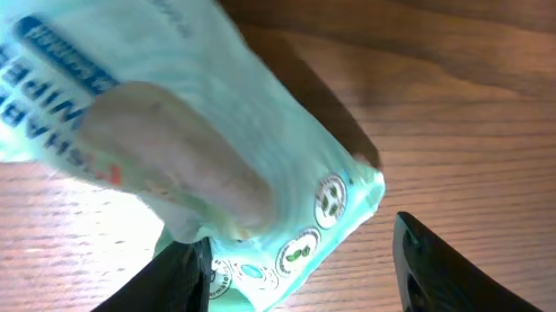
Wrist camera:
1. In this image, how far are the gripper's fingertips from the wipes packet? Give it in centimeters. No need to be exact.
Close to 6 centimeters.
